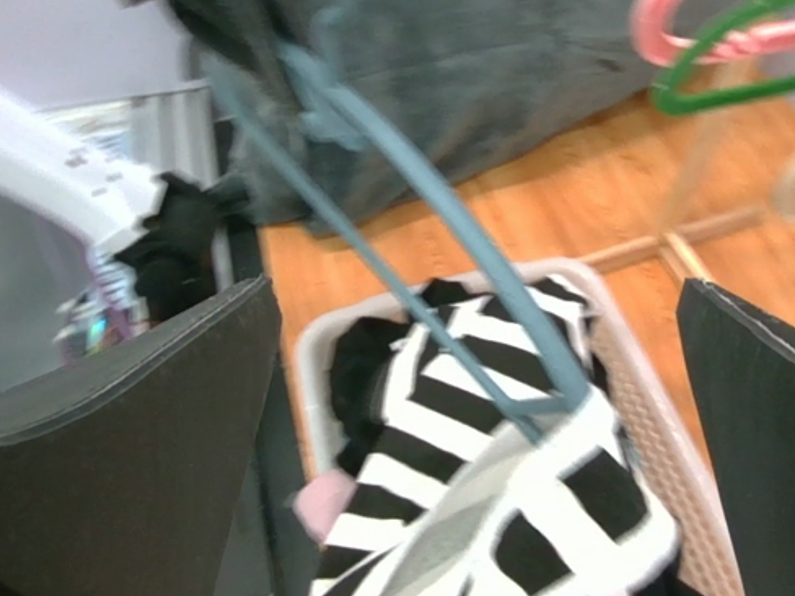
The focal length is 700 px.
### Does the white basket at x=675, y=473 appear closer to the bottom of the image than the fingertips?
Yes.

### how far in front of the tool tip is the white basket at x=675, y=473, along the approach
Moving straight along its axis, the tool tip reaches the level of the white basket after 10.1 centimetres.

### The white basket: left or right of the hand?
The white basket lies to the gripper's right.

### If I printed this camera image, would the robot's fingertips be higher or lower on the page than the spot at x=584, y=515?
In the camera image, the robot's fingertips appear higher than the spot at x=584, y=515.

